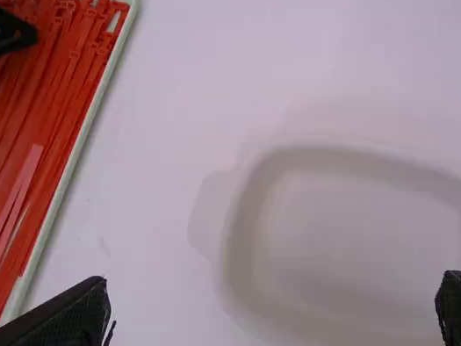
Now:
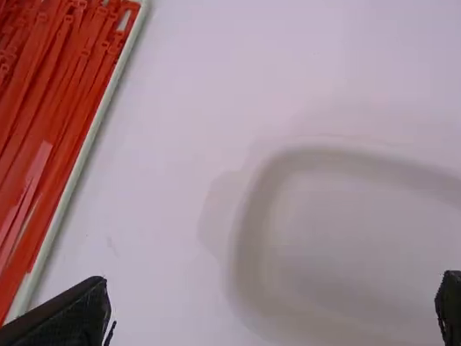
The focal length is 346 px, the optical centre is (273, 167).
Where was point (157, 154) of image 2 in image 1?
[148, 154]
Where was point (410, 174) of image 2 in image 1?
[401, 171]
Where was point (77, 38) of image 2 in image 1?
[67, 39]
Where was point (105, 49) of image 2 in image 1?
[95, 50]
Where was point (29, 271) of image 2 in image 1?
[21, 274]
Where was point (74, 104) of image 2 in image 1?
[64, 106]
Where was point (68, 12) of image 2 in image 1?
[57, 14]
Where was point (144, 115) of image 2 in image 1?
[135, 115]
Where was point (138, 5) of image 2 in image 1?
[127, 6]
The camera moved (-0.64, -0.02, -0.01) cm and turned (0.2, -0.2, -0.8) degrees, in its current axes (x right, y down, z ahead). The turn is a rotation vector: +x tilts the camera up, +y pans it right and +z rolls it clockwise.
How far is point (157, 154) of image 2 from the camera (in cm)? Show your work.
Match in image 1: (148, 154)
Lens distortion: small
Corrected for the turn = (148, 154) rotated by (-0.2, 0.2, 0.8) degrees = (150, 153)
Parallax in x = 150 - 157 = -7 px, too small to triangulate
Estimated depth: about 30.3 cm
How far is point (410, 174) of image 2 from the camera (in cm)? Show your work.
Match in image 1: (401, 171)
Lens distortion: small
Corrected for the turn = (401, 171) rotated by (-0.2, 0.2, 0.8) degrees = (402, 174)
Parallax in x = 402 - 410 = -8 px, too small to triangulate
Estimated depth: about 27.2 cm
